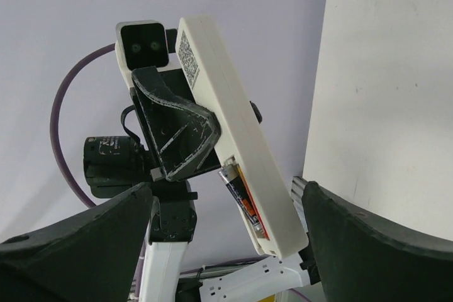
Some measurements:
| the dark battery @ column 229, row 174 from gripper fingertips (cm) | 1.5 |
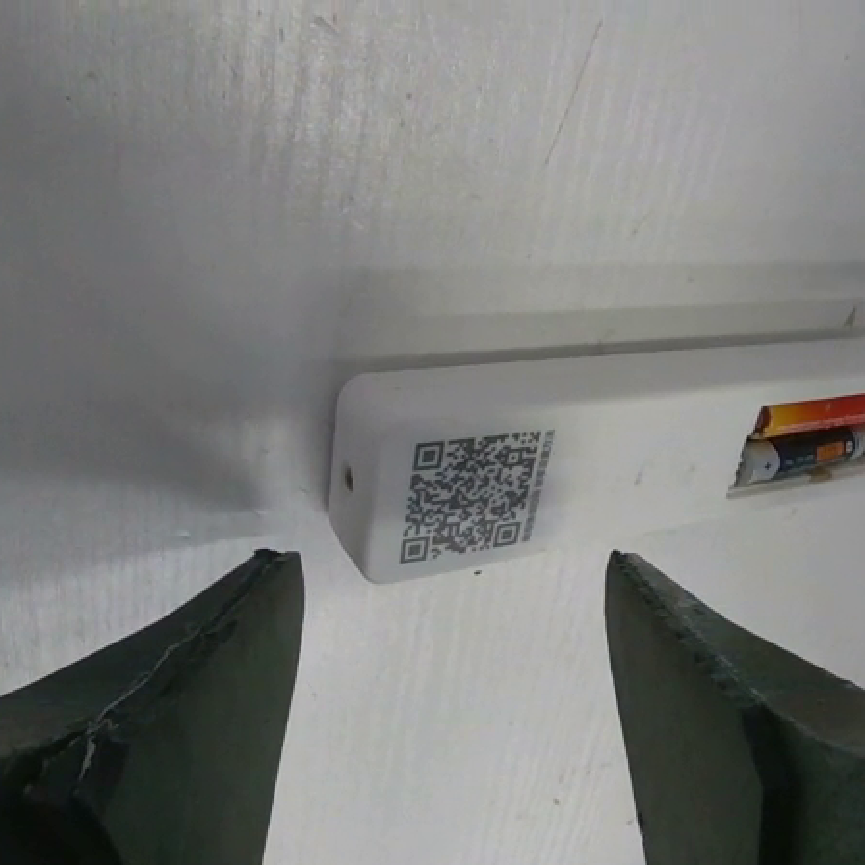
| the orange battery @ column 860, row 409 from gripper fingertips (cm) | 11.1 |
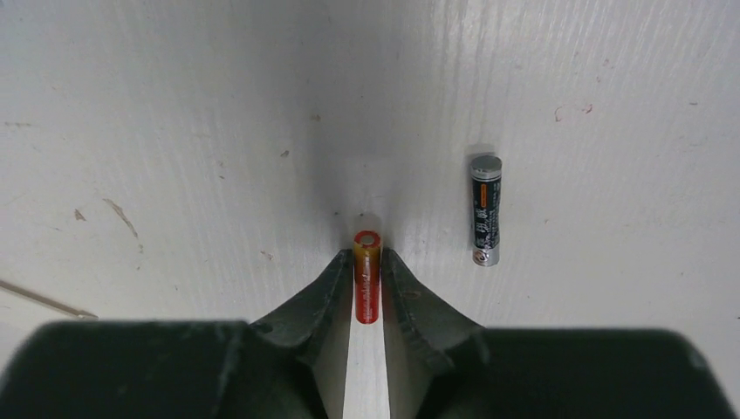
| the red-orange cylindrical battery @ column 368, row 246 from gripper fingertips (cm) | 1.1 |
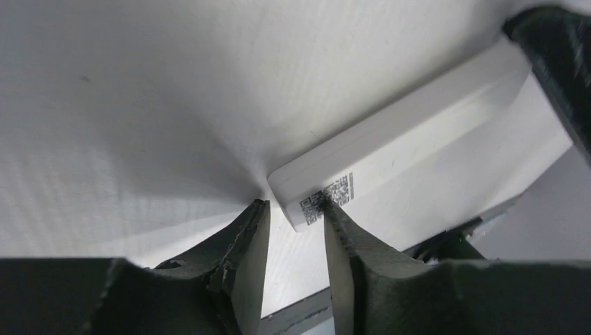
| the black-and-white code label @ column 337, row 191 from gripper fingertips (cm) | 2.2 |
